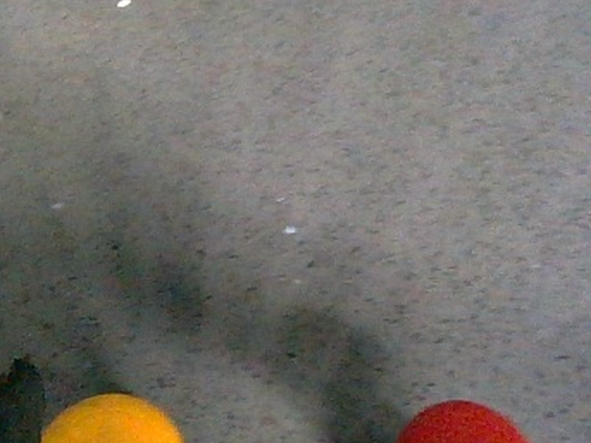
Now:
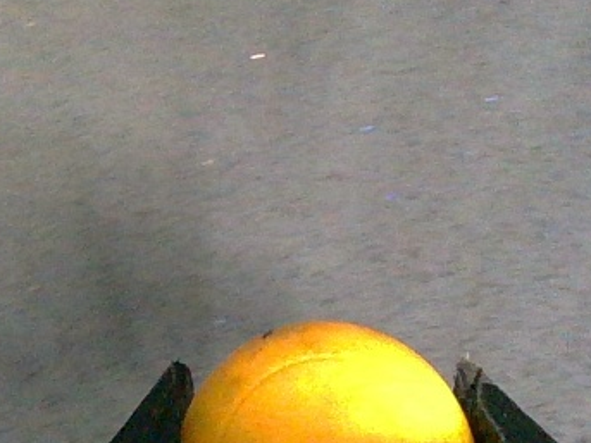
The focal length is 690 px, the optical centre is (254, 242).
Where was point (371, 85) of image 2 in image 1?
out of view
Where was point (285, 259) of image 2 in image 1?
[354, 50]
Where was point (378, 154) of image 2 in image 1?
out of view
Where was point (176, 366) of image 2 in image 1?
on the gripper
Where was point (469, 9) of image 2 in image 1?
out of view
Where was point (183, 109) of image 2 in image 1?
out of view
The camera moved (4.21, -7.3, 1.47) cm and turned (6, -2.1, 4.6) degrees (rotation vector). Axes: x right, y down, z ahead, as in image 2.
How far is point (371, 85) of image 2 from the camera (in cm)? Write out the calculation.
Match in image 1: out of view, so can't triangulate
Estimated depth: about 41.8 cm
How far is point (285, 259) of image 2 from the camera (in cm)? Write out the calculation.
Match in image 1: (354, 50)
Lens distortion: small
With the camera's turn undone = (354, 50) rotated by (-6, 2.1, -4.6) degrees = (365, 117)
Parallax in y = 117 - 259 = -142 px
Pixels from centre = 117 - 242 = -125 px
Depth = (focal length * move down - pixels from centre * move ahead) / parallax = (690 * (-7.3) - (-125) * 1.47) / (-142) = (-5037 - (-183.75)) / (-142) = -4853.25 / (-142) = 34.2 cm
